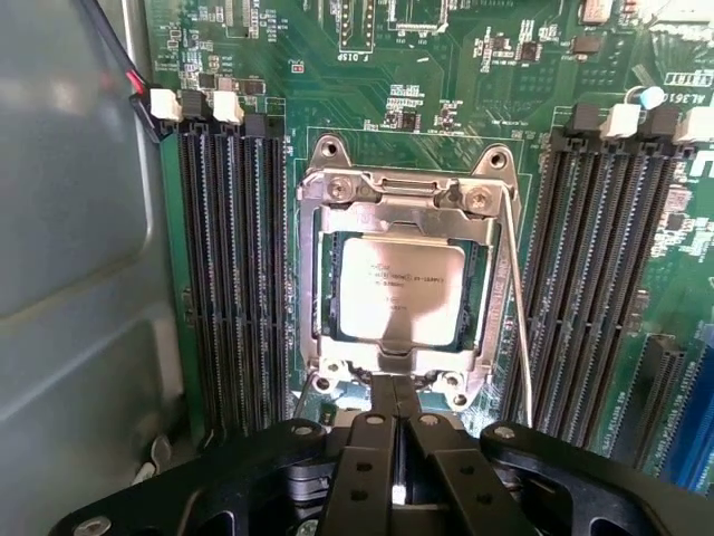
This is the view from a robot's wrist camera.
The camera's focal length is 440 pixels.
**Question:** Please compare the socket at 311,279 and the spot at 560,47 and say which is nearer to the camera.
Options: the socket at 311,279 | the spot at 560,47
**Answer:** the spot at 560,47

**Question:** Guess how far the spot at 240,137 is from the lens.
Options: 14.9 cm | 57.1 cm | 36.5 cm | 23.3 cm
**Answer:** 14.9 cm

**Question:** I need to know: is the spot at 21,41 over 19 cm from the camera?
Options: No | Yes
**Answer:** No

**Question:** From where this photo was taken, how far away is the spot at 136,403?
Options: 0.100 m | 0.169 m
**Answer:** 0.169 m

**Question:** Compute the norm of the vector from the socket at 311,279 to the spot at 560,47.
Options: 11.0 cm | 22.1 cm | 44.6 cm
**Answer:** 11.0 cm

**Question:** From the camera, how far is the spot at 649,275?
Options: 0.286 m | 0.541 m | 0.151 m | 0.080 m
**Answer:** 0.151 m

